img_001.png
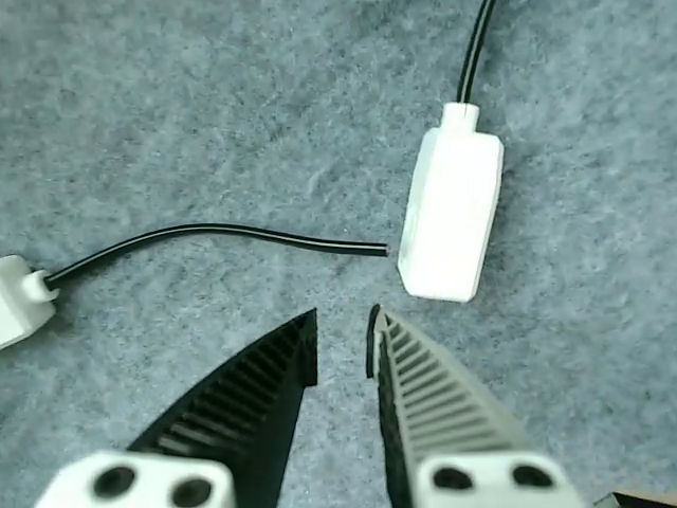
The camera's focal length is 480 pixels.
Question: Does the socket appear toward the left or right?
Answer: Right.

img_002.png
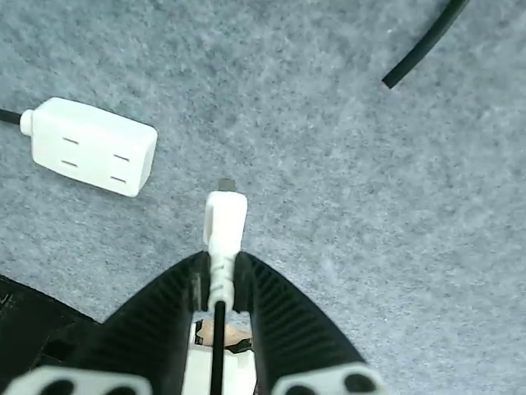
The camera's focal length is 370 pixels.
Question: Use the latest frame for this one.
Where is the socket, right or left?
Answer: Left.

